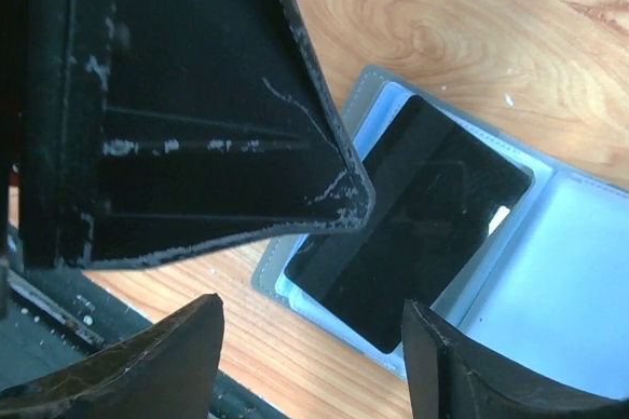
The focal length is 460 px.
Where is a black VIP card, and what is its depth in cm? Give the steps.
Location: (446, 181)
Edges: (337, 315), (473, 137)
Size in the image = sqrt((473 - 337)**2 + (315 - 137)**2) = 224 px
Physical size ~ 8.4 cm
Depth = focal length * physical size / size in the image = 460 * 8.4 / 224 = 17.2 cm
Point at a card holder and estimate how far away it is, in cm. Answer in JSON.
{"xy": [589, 308], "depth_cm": 15.8}
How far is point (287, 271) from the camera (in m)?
0.19
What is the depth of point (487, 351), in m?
0.10
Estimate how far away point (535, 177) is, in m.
0.16
